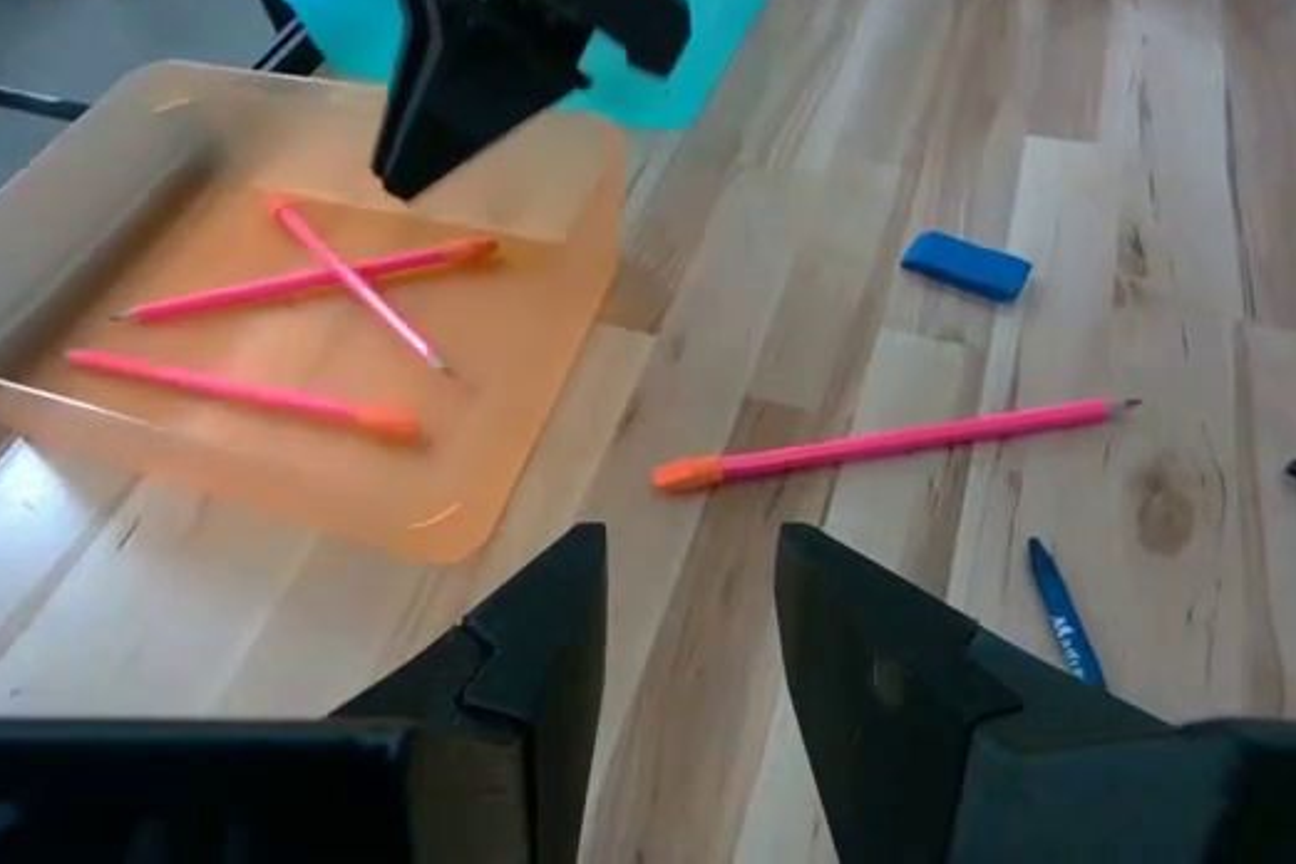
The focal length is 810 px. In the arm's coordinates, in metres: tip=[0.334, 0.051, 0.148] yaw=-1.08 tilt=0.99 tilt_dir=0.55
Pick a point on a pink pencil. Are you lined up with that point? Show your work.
Pink pencil: at (688, 475)
Where the gripper would land, going straight down: (724, 810)
Offset right in the picture ≈ -0.005 m
Offset up in the picture ≈ 0.113 m
Picture right, in the arm's axes = (cos(yaw), sin(yaw)) = (cos(-1.08), sin(-1.08)) = (0.471, -0.882)
Picture up, in the arm's axes = (-sin(yaw), cos(yaw)) = (0.882, 0.471)
Move = offset right × picture right + offset up × picture up = -0.005 × (0.471, -0.882) + 0.113 × (0.882, 0.471) = (0.097, 0.058) m
Target = tip + move = (0.334, 0.051) + (0.097, 0.058) = (0.431, 0.109) m
Distance to move = √(0.097² + 0.058²) = 0.113 m
Lined up (within 0.02 m)? 0.113 ≥ 0.02, so no
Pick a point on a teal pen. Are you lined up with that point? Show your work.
Teal pen: at (1068, 631)
Where the gripper would land, going straight down: (724, 810)
Offset right in the picture ≈ 0.112 m
Offset up in the picture ≈ 0.048 m
Picture right, in the arm's axes = (cos(yaw), sin(yaw)) = (cos(-1.08), sin(-1.08)) = (0.471, -0.882)
Picture up, in the arm's axes = (-sin(yaw), cos(yaw)) = (0.882, 0.471)
Move = offset right × picture right + offset up × picture up = 0.112 × (0.471, -0.882) + 0.048 × (0.882, 0.471) = (0.095, -0.076) m
Target = tip + move = (0.334, 0.051) + (0.095, -0.076) = (0.429, -0.025) m
Distance to move = √(0.095² + (-0.076)²) = 0.122 m
Lined up (within 0.02 m)? 0.122 ≥ 0.02, so no
